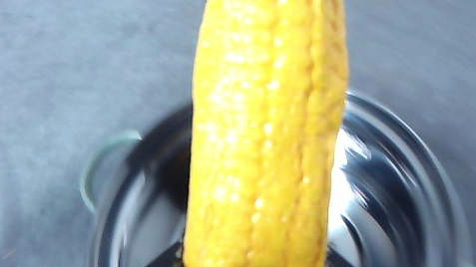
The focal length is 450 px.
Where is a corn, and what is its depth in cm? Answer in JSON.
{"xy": [267, 148], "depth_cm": 9.6}
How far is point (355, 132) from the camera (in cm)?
30.2
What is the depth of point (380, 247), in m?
0.338
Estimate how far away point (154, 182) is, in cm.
34.0
